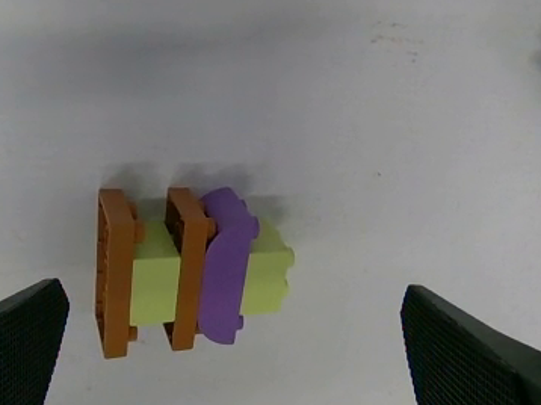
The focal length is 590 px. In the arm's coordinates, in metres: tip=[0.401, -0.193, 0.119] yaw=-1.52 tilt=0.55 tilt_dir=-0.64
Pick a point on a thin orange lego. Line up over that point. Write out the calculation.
Thin orange lego: at (191, 228)
Going straight down, the gripper lands at: (146, 149)
Offset right in the image ≈ 0.010 m
Offset up in the image ≈ -0.024 m
Image right, in the arm's axes = (cos(yaw), sin(yaw)) = (cos(-1.52), sin(-1.52)) = (0.051, -0.999)
Image up, in the arm's axes = (-sin(yaw), cos(yaw)) = (0.999, 0.051)
Move = offset right × image right + offset up × image up = 0.010 × (0.051, -0.999) + (-0.024) × (0.999, 0.051) = (-0.023, -0.011) m
New position = tip + move = (0.401, -0.193) + (-0.023, -0.011) = (0.378, -0.204) m
Length of the move = √((-0.023)² + (-0.011)²) = 0.025 m
Lined up already (within 0.02 m)? 0.025 ≥ 0.02, so no
